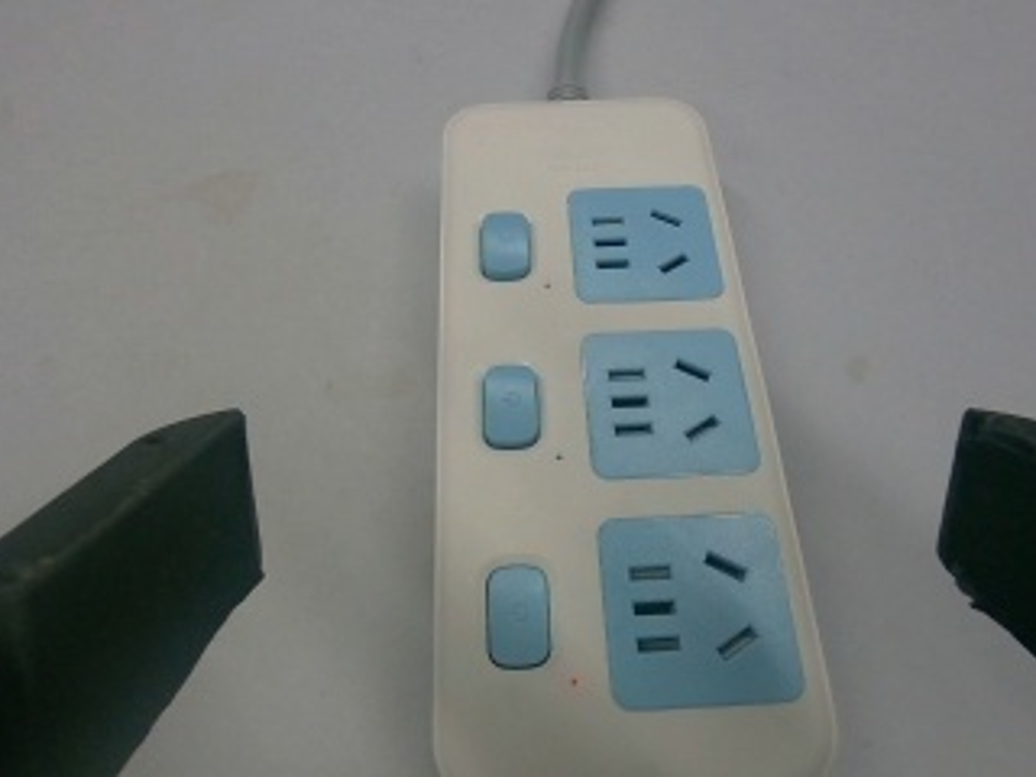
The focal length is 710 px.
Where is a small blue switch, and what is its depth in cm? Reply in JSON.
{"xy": [516, 584], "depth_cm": 13.0}
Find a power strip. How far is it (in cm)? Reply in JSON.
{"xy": [632, 662], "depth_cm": 12.5}
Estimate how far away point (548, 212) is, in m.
0.17
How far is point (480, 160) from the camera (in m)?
0.18
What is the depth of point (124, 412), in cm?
17.9
